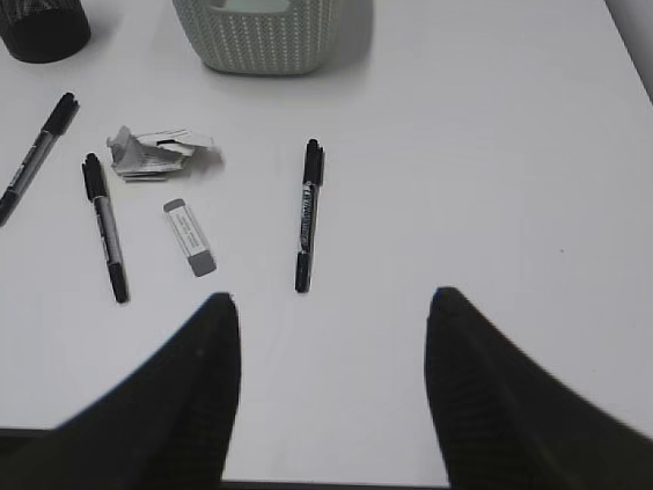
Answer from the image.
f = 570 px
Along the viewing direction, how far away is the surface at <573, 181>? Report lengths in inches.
17.1 in

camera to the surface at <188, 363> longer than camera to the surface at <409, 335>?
no

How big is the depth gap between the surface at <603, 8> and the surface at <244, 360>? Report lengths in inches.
8.2 in

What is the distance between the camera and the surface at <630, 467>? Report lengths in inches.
2.5 in

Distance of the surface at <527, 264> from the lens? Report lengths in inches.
15.5 in

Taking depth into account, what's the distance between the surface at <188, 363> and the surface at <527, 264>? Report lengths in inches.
13.5 in

